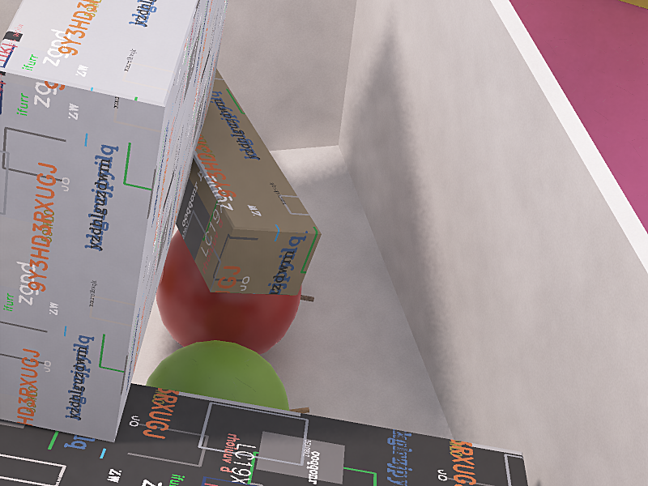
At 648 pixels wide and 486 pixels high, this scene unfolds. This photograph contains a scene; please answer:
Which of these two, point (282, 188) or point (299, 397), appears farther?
point (299, 397)

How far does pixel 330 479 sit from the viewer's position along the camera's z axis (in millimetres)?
541

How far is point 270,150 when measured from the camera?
86.4 cm

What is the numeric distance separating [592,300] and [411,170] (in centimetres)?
21.7

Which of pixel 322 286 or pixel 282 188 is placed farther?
pixel 322 286

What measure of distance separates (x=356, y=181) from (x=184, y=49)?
383mm

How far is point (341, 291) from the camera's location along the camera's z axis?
78.1 centimetres

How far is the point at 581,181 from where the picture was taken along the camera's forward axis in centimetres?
53.4

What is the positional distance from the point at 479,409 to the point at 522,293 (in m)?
0.088

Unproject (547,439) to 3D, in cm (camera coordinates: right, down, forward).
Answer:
(9.2, 8.1, 59.2)

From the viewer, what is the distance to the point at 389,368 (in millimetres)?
742

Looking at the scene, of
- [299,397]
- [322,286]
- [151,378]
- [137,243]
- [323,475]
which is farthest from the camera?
[322,286]

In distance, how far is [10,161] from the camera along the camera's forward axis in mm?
456

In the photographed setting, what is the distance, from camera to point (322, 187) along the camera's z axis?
2.768 feet

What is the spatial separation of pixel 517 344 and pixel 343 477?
4.43 inches

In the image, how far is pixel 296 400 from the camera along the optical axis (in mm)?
720

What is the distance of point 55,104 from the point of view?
0.440 meters

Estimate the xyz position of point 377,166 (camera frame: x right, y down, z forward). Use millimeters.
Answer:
(29, -42, 797)

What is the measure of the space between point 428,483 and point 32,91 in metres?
0.220

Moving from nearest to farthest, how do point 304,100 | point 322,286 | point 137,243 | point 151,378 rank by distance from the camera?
point 137,243 < point 151,378 < point 322,286 < point 304,100

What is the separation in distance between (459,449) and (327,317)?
0.650ft

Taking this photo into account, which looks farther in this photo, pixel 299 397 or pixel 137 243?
pixel 299 397

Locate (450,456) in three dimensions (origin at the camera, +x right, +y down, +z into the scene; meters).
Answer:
(0.051, 0.085, 0.573)
